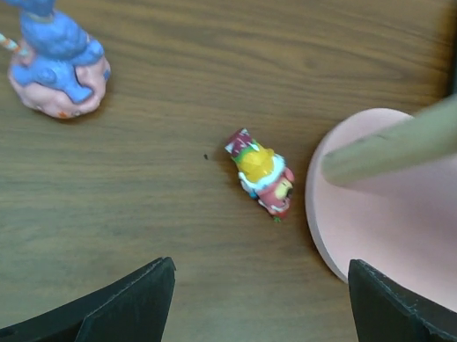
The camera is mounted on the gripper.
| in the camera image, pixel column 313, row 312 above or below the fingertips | below |
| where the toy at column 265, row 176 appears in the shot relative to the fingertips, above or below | above |
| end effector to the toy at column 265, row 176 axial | 11.3 centimeters |
